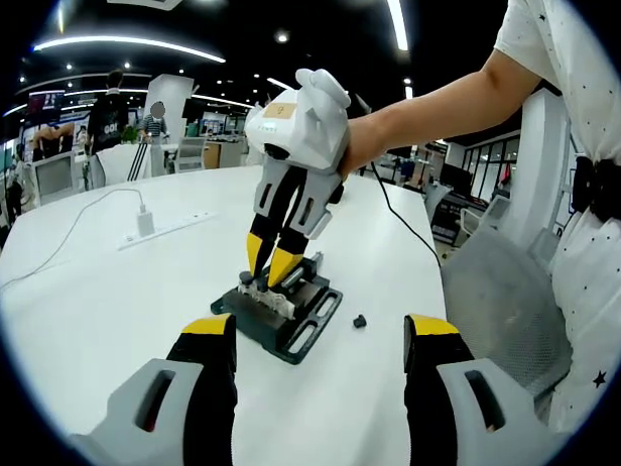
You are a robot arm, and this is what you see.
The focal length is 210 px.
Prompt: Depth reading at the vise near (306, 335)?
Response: Roughly 24.5 centimetres

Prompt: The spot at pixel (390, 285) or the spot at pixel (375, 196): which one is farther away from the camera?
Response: The spot at pixel (375, 196)

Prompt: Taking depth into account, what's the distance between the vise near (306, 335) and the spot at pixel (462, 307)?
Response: Roughly 28.9 centimetres

